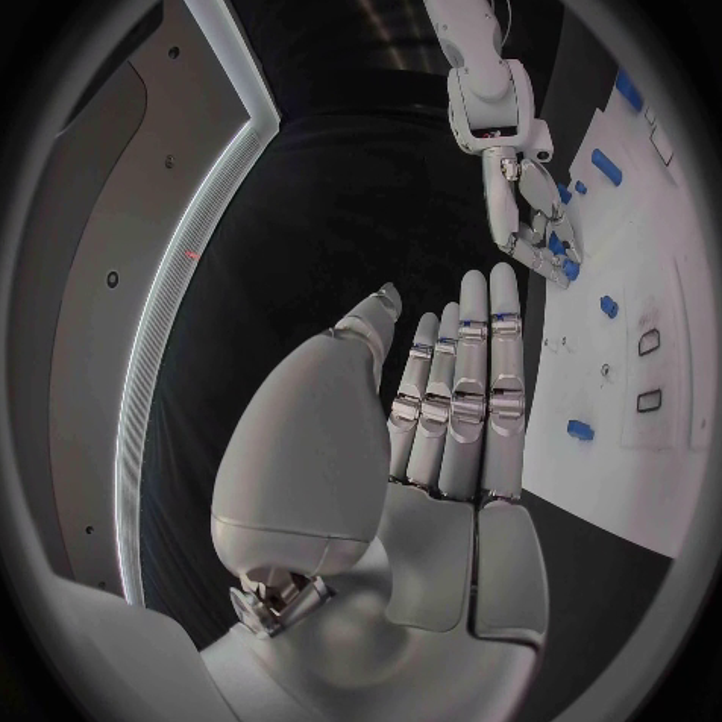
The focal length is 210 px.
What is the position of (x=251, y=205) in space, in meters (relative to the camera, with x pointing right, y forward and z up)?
(-0.616, 0.936, 0.694)

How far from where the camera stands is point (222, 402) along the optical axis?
2.195ft

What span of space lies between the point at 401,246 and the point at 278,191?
2.410ft

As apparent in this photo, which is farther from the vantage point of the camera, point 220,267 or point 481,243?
point 220,267

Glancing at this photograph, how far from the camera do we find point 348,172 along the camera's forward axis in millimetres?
812

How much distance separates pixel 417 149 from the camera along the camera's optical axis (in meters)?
0.75

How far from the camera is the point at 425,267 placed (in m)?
0.65

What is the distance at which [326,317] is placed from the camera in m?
0.66

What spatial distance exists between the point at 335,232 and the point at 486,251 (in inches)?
21.91

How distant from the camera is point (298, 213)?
807mm

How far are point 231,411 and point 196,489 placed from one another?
1.093ft

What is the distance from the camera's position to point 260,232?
840mm

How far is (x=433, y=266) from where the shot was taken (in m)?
0.64

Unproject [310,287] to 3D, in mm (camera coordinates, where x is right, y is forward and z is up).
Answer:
(-178, 692, 205)

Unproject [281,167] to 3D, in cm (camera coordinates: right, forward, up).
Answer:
(-47.7, 97.2, 92.0)

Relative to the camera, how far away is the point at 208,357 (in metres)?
0.74

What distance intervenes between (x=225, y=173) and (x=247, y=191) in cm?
24.5

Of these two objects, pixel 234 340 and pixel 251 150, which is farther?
pixel 251 150

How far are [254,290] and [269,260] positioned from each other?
0.395 feet

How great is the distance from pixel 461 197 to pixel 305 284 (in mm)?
666
